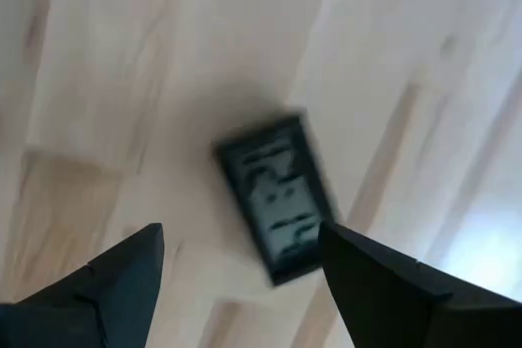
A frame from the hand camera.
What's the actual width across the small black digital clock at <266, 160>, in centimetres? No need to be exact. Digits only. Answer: 3
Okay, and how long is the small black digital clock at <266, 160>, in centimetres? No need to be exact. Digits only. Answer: 6
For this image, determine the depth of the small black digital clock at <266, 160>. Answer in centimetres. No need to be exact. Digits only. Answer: 12
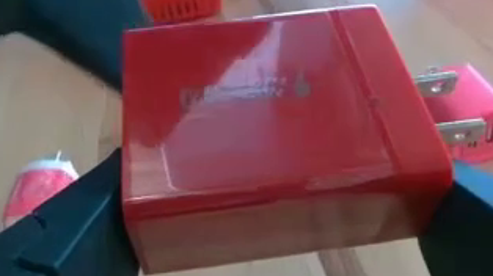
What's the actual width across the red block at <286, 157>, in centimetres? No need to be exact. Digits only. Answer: 5
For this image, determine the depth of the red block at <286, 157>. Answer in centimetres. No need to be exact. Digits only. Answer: 9
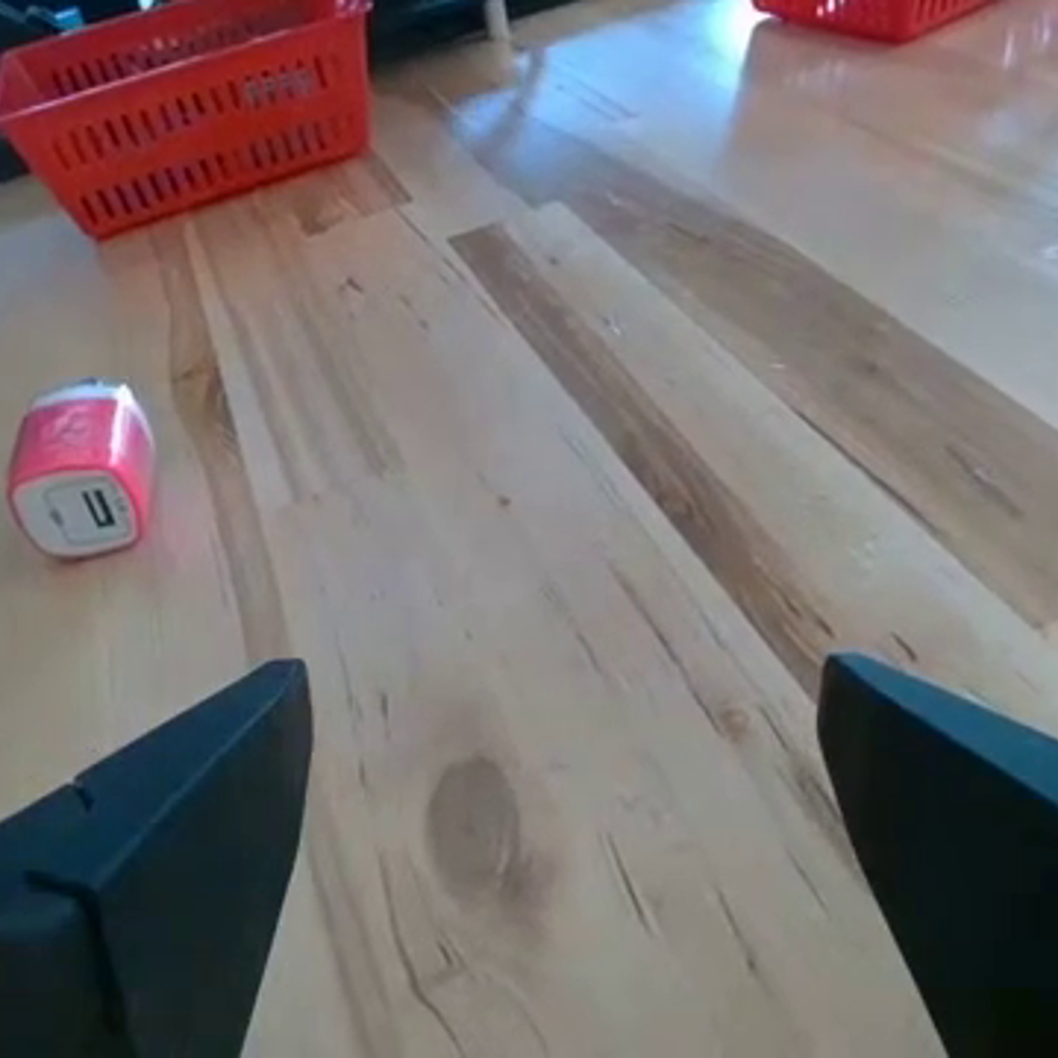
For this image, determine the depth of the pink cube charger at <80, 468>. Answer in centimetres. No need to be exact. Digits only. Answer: 23
